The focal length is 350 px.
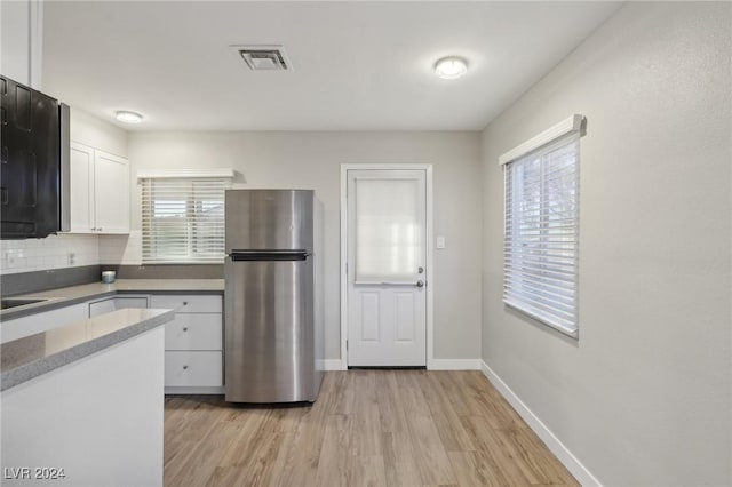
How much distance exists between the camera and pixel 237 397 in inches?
109

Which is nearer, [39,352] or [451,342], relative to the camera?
[39,352]

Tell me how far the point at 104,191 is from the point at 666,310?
4.07 m

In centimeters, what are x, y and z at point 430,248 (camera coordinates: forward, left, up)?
(354, -65, -5)

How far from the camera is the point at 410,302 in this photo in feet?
11.7

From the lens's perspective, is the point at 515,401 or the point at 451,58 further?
the point at 515,401

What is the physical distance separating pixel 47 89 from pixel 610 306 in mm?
3836

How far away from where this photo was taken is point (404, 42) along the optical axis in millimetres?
1925

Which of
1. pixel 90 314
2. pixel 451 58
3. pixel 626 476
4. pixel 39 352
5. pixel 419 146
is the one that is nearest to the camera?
pixel 39 352

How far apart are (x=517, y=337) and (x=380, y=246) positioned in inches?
59.3

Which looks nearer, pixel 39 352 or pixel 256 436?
pixel 39 352

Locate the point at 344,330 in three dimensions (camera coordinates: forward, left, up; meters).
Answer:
(3.54, 0.21, -0.89)

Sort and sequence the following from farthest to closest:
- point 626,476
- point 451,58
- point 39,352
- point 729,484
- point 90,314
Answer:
point 90,314 > point 451,58 > point 626,476 > point 729,484 > point 39,352

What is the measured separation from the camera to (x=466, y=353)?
356 centimetres

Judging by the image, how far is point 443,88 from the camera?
2.50 meters

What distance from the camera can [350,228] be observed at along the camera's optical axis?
11.7ft

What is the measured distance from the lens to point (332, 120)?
3199 mm

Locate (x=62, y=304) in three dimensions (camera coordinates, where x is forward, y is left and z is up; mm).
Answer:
(2389, 2073, -418)

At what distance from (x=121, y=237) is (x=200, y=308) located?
4.52 feet

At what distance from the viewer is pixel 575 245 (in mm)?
1974

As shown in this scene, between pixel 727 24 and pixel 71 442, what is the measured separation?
2366 millimetres

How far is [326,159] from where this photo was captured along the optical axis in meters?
3.54

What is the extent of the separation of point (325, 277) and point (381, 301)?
621mm
